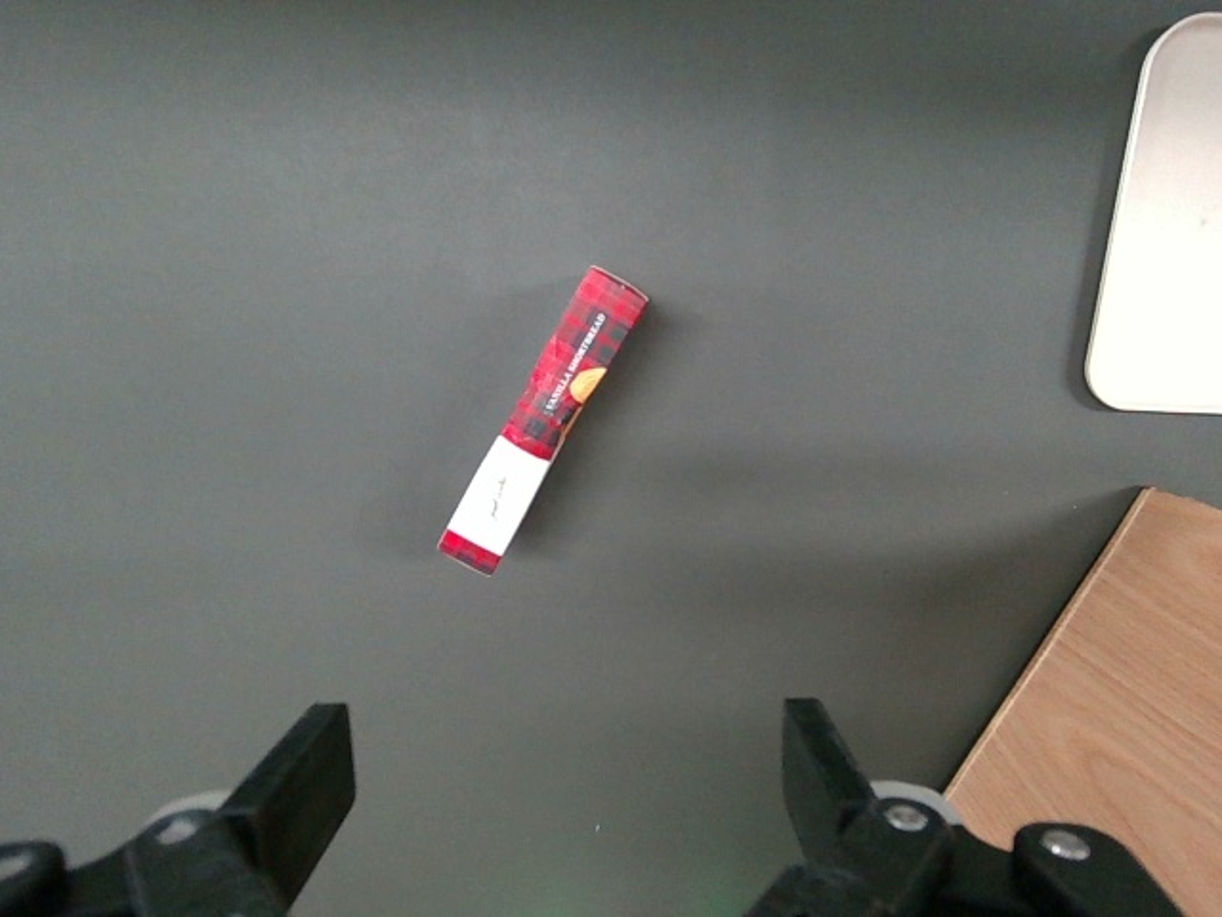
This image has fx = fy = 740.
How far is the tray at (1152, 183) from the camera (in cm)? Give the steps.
True size ≈ 25.5 cm
Opposite edges: (1152, 46), (1152, 411)
Size in pixels = 411 − 46 = 365 px
Distance from the camera = focal length × true size / size in pixels = 740 × 25.5 / 365 = 51.7 cm
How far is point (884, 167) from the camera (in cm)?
52.0
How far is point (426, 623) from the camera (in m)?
0.598
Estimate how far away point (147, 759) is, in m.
0.628
